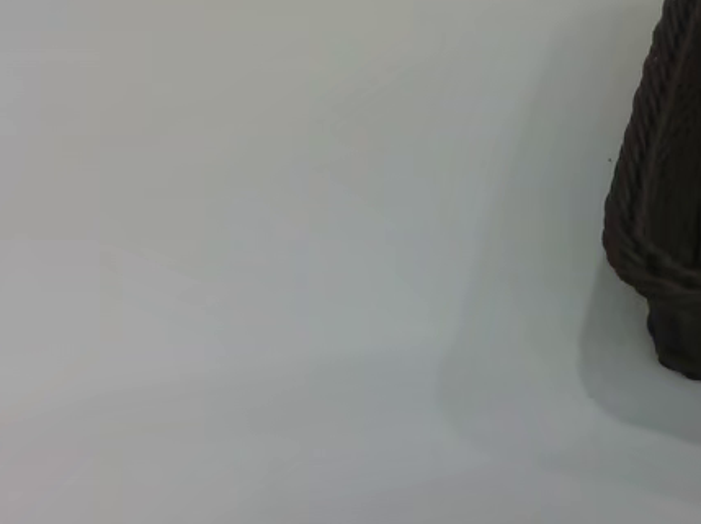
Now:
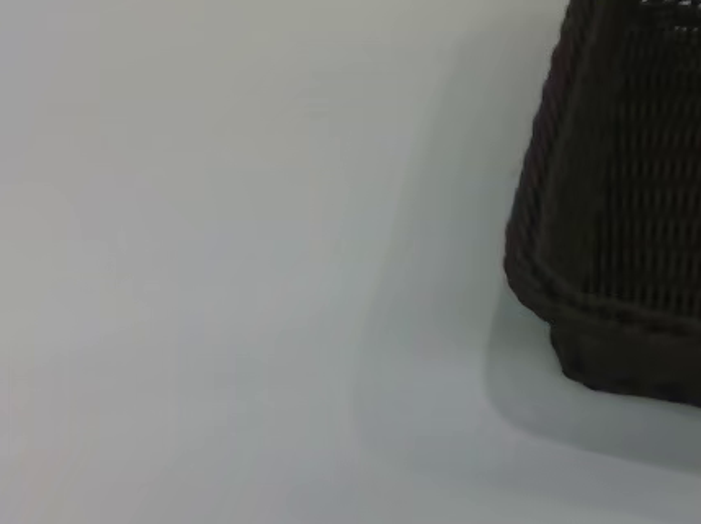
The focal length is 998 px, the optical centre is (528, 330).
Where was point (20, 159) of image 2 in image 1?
[126, 151]
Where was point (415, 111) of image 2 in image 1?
[511, 101]
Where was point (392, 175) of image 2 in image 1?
[487, 163]
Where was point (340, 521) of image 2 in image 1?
[433, 506]
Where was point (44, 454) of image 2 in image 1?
[144, 435]
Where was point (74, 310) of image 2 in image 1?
[175, 296]
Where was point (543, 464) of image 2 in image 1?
[641, 453]
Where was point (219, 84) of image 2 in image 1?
[318, 77]
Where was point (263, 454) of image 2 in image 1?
[357, 438]
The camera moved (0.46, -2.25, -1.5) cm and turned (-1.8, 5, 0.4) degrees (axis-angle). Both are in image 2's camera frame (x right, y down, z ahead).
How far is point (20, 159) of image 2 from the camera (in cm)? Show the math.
In image 1: (126, 151)
Lens distortion: small
Without the rotation = (126, 151) rotated by (1.8, -5, -0.4) degrees = (16, 114)
Disparity in y = 114 − 159 = -45 px
Pixels from centre = 114 − 330 = -216 px
Depth = (focal length × move down − pixels from centre × move ahead) / disparity = (998 × (-2.25) − (-216) × (-1.5)) / (-45) = (-2245.5 − 324) / (-45) = -2569.5 / (-45) = 57.1 cm
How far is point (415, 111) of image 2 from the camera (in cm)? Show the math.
In image 1: (511, 101)
Lens distortion: small
Without the rotation = (511, 101) rotated by (1.8, -5, -0.4) degrees = (421, 67)
Disparity in y = 67 − 111 = -44 px
Pixels from centre = 67 − 330 = -263 px
Depth = (focal length × move down − pixels from centre × move ahead) / disparity = (998 × (-2.25) − (-263) × (-1.5)) / (-44) = (-2245.5 − 394.5) / (-44) = -2640 / (-44) = 60.0 cm
